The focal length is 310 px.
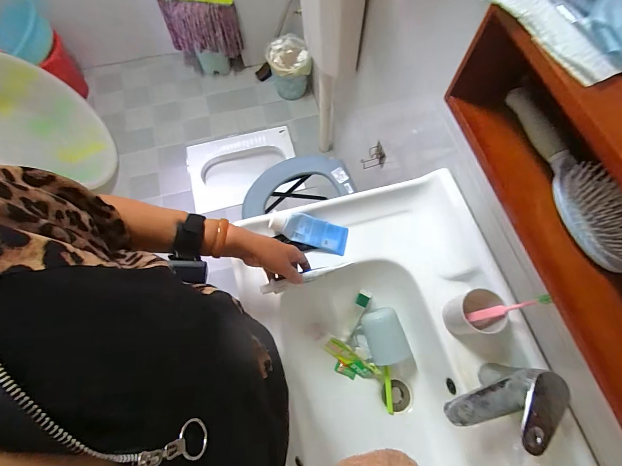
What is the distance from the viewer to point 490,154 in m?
0.360

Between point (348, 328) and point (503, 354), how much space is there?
11.29 inches

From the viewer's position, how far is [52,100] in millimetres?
1455

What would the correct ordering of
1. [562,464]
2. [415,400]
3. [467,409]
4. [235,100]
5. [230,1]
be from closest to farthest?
[467,409], [562,464], [415,400], [230,1], [235,100]

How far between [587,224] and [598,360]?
128 millimetres

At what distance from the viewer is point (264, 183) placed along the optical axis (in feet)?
3.627

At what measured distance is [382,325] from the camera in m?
0.627

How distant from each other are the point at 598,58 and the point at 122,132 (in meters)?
2.100

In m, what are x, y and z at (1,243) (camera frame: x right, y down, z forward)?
(-0.175, 0.006, 0.174)

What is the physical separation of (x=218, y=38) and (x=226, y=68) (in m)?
0.216

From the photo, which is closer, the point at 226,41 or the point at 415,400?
the point at 415,400

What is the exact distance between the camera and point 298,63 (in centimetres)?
160.8

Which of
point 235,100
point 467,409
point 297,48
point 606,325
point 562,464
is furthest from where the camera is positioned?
point 235,100

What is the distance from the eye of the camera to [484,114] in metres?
0.382

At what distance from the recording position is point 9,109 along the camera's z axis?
1353 millimetres

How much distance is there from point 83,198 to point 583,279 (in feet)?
1.717

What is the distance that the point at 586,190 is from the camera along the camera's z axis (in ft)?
1.027

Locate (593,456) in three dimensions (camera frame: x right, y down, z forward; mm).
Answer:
(421, 333, 458)

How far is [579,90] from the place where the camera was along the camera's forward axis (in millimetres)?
246

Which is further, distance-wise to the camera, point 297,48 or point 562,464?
point 297,48

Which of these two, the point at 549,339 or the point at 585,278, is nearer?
the point at 585,278

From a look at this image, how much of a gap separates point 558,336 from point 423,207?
12.37 inches

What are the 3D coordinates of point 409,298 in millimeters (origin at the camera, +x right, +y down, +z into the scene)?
(210, 140, 654)
